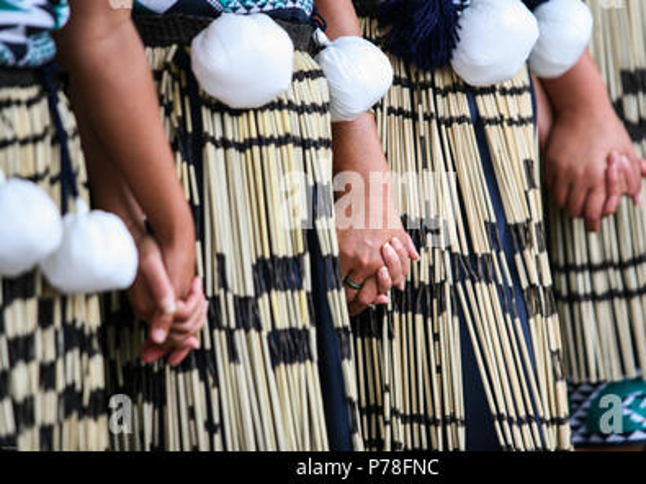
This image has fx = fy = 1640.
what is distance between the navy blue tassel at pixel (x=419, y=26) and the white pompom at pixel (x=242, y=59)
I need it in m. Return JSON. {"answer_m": 0.32}
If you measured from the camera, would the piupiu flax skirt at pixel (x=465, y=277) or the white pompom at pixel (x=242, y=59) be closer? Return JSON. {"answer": "white pompom"}
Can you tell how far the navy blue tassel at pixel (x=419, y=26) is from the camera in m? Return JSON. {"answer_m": 1.91}
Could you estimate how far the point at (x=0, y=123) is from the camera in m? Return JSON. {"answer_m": 1.56}
